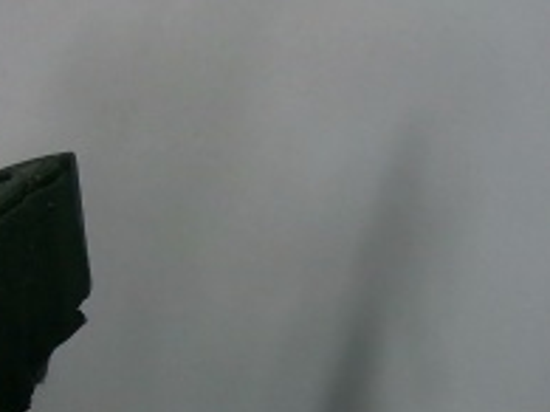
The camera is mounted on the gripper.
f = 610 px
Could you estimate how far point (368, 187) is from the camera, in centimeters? 20.2 cm.
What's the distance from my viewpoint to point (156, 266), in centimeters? 19.8 cm.
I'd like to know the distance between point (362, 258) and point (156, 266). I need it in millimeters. 65 mm.
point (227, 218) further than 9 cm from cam Yep.
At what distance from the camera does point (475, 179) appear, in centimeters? 20.2 cm.
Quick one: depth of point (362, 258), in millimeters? 197 mm.
